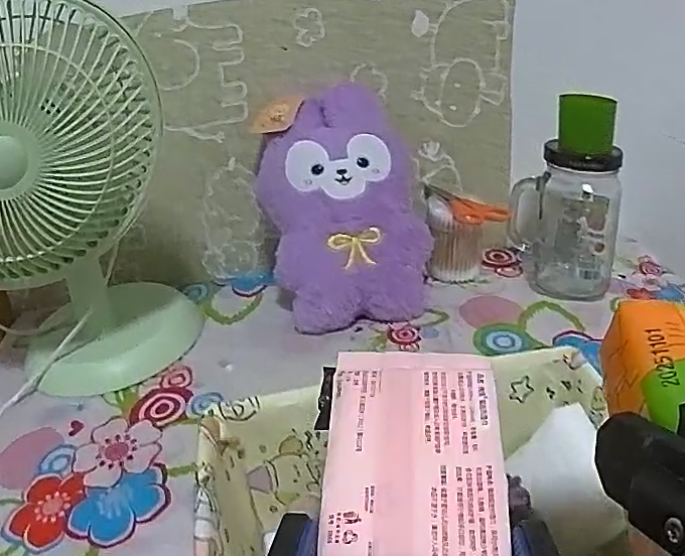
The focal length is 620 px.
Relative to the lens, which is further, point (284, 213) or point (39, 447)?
point (284, 213)

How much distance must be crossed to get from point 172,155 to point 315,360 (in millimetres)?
261

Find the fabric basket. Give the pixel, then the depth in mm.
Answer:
(241,474), 294 mm

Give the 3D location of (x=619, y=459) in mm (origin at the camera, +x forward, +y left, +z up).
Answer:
(113, -56, -36)

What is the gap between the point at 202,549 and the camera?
20.9cm

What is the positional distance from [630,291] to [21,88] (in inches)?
21.56

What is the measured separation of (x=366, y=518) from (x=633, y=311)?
0.075 m

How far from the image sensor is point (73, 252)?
1.384 ft

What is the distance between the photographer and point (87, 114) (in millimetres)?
366

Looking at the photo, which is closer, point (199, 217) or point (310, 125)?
point (310, 125)

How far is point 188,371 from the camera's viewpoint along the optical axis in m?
0.501

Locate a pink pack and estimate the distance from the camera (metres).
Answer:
(414, 545), 0.111 metres

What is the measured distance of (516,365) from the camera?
1.003 ft

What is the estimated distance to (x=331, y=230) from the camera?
51.8cm

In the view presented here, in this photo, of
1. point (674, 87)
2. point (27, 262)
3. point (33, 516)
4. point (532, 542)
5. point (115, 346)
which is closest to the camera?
point (532, 542)

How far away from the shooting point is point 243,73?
0.574 metres

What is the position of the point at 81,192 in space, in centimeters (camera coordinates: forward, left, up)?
(38.8, 17.5, 6.1)

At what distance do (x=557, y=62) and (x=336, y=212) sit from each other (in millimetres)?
296

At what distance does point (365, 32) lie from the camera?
56.9 cm
